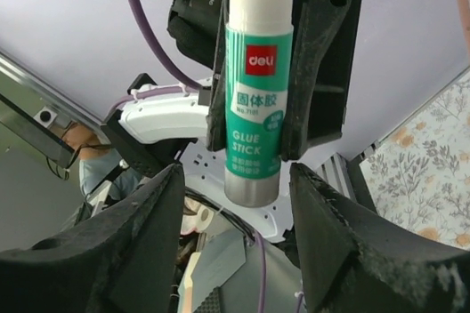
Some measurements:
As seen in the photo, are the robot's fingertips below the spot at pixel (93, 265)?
no
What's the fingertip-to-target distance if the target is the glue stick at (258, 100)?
4.4 centimetres
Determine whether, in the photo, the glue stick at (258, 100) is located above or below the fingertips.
above
